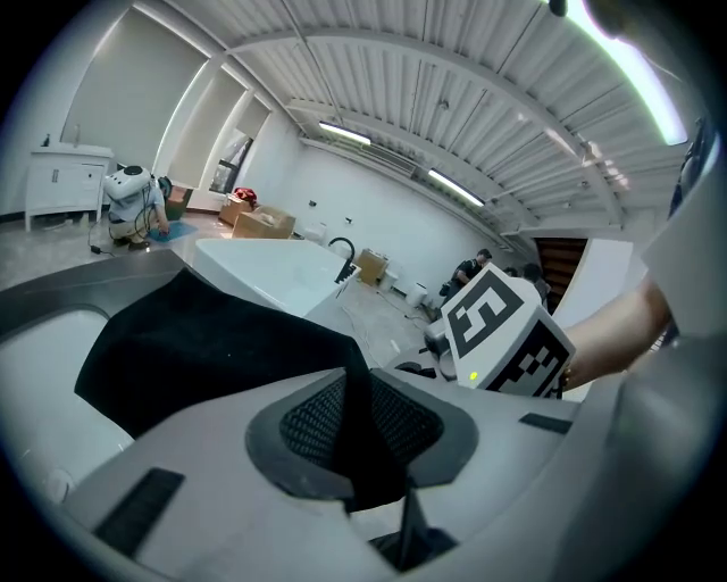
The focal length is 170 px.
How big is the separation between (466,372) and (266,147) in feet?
16.18

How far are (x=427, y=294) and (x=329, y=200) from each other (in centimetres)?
352.2

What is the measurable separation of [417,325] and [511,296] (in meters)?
3.21

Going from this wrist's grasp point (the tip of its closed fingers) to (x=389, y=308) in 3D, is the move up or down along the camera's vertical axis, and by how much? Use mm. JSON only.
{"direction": "down", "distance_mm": 358}

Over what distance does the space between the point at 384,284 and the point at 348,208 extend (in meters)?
2.18

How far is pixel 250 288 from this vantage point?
64.6 cm

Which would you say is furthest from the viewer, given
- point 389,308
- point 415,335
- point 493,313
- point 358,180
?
point 358,180

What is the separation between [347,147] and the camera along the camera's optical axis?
3.60 meters

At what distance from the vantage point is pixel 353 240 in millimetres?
4402

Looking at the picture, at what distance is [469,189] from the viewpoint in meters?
3.00

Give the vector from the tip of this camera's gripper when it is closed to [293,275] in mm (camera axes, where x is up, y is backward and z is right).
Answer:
(117, -839, -394)

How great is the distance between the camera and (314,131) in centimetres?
356.8

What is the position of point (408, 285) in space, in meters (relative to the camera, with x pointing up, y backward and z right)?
(0.023, -4.474, 1.277)

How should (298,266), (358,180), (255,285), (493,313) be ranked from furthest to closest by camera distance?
(358,180), (298,266), (255,285), (493,313)

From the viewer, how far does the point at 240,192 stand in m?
2.69

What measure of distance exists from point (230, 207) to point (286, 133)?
247.1 centimetres

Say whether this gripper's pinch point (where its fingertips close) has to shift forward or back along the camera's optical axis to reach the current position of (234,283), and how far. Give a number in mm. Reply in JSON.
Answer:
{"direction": "forward", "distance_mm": 547}

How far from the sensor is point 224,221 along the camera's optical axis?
8.901 ft

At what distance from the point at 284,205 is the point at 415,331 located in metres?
4.65

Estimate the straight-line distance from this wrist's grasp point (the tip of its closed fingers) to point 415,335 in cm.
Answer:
272.7

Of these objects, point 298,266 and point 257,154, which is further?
point 257,154

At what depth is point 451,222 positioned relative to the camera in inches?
154.78

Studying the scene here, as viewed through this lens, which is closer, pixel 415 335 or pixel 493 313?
pixel 493 313

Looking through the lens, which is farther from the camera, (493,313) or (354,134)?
(354,134)

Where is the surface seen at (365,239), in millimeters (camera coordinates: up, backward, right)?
(1236, -4355, 120)

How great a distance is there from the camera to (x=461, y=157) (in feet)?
7.41

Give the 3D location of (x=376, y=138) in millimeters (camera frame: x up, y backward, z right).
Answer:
(3188, -2982, 343)
